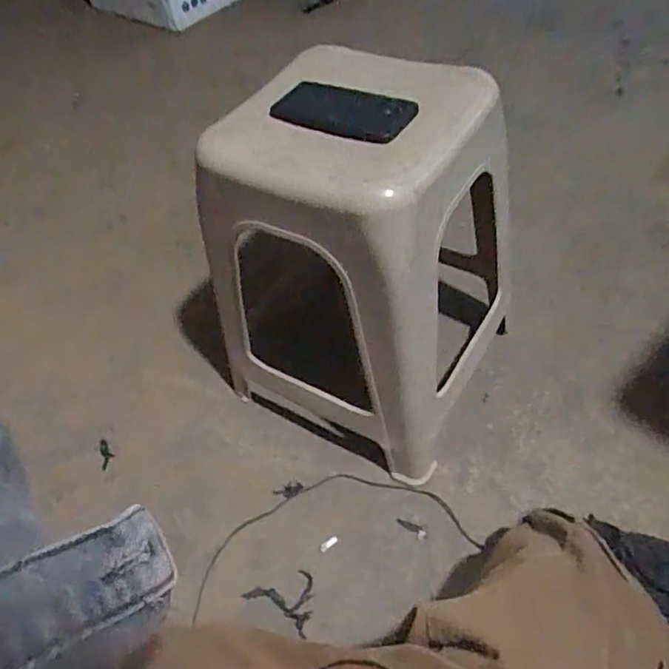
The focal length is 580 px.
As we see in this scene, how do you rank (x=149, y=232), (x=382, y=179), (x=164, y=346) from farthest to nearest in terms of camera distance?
(x=149, y=232) → (x=164, y=346) → (x=382, y=179)

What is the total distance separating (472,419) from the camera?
899 millimetres

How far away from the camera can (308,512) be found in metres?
0.840

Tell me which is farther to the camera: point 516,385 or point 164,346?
point 164,346

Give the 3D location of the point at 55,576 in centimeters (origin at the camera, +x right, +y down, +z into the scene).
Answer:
(-10.9, 9.4, 22.6)

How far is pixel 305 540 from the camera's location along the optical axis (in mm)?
811

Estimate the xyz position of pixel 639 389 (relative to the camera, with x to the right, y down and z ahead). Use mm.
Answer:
(486, 88, 927)

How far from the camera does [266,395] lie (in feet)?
2.982

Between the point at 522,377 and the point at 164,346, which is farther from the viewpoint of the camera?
the point at 164,346

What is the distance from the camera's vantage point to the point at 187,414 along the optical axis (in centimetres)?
94.8

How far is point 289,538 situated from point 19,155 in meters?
1.387

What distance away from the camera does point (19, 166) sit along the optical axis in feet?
5.264

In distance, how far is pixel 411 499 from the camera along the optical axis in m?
0.831

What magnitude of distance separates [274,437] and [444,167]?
489 millimetres

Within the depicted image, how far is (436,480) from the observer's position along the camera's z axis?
0.843m

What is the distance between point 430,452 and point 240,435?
0.992 feet

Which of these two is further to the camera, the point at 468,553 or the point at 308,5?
the point at 308,5

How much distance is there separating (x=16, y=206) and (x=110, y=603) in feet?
4.977

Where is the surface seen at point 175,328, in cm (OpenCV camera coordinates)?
(-29.9, -1.0, 109.5)

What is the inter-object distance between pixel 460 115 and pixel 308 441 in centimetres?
51.7

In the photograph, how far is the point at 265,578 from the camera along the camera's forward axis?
0.776 m

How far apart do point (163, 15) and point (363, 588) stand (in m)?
1.504

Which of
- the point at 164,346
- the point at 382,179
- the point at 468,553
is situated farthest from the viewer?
the point at 164,346
